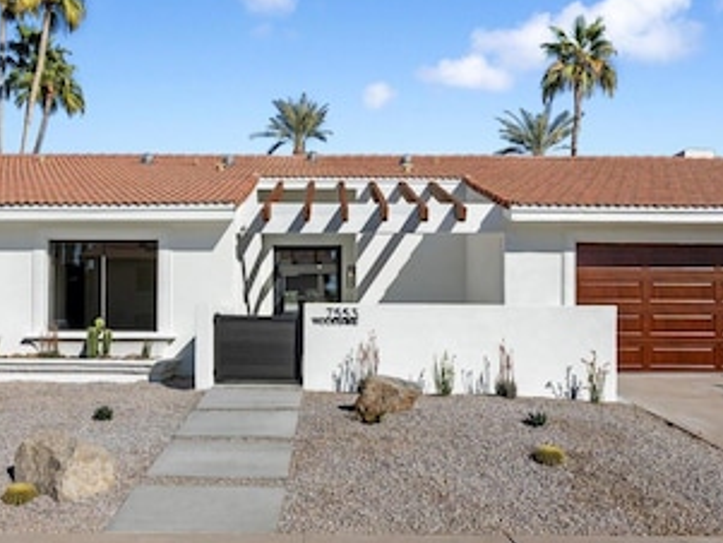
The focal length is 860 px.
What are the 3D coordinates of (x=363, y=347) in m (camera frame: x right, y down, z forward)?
(0.03, 1.16, 13.06)

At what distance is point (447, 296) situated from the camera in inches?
743

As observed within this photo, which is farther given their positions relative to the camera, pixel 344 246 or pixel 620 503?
pixel 344 246

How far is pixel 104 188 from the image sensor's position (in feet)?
55.3

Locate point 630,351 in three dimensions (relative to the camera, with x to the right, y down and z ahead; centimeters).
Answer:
(494, 150, 1594)

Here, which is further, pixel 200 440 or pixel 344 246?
pixel 344 246

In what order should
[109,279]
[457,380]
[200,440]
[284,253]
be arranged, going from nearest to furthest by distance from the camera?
1. [200,440]
2. [457,380]
3. [109,279]
4. [284,253]

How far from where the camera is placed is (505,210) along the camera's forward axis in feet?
50.8

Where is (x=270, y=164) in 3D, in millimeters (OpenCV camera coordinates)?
(-2455, -2834, 22931)

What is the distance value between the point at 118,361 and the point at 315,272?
572 cm

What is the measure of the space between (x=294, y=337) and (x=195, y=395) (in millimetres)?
1785

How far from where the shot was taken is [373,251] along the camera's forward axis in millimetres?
18758

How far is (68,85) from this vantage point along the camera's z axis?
38947mm

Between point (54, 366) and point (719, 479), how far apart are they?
33.0 ft

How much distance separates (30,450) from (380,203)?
27.7ft

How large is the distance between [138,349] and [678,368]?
9.86 meters

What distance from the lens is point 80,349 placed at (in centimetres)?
1496

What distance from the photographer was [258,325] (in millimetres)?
13340

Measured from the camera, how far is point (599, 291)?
16024 mm

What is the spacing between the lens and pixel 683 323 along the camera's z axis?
16.1m

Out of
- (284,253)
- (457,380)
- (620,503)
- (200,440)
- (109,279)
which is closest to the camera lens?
(620,503)

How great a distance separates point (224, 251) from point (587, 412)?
734cm
